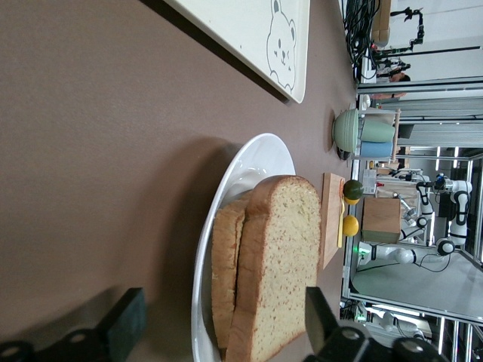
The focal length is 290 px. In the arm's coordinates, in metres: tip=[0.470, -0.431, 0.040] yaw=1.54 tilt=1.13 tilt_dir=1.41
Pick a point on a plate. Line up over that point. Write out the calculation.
Plate: at (264, 157)
Spot straight below the gripper: (159, 277)
Offset right in the picture ≈ 0.128 m
Offset up in the picture ≈ 0.061 m
Picture right, in the arm's axes = (cos(yaw), sin(yaw)) = (cos(1.54), sin(1.54)) = (0.031, 1.000)
Picture up, in the arm's axes = (-sin(yaw), cos(yaw)) = (-1.000, 0.031)
Move = offset right × picture right + offset up × picture up = 0.128 × (0.031, 1.000) + 0.061 × (-1.000, 0.031) = (-0.057, 0.130) m
Goal = tip + move = (0.470, -0.431) + (-0.057, 0.130) = (0.413, -0.301) m
Distance to move = √((-0.057)² + 0.130²) = 0.142 m
Lined up before the move (within 0.02 m)? 0.142 ≥ 0.02, so no
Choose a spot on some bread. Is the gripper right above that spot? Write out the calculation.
Bread: at (281, 237)
Spot straight below the gripper: (159, 277)
Offset right in the picture ≈ 0.073 m
Offset up in the picture ≈ 0.008 m
Picture right, in the arm's axes = (cos(yaw), sin(yaw)) = (cos(1.54), sin(1.54)) = (0.031, 1.000)
Picture up, in the arm's axes = (-sin(yaw), cos(yaw)) = (-1.000, 0.031)
Move = offset right × picture right + offset up × picture up = 0.073 × (0.031, 1.000) + 0.008 × (-1.000, 0.031) = (-0.006, 0.073) m
Goal = tip + move = (0.470, -0.431) + (-0.006, 0.073) = (0.464, -0.358) m
Distance to move = √((-0.006)² + 0.073²) = 0.073 m
Lined up (within 0.02 m)? 0.073 ≥ 0.02, so no
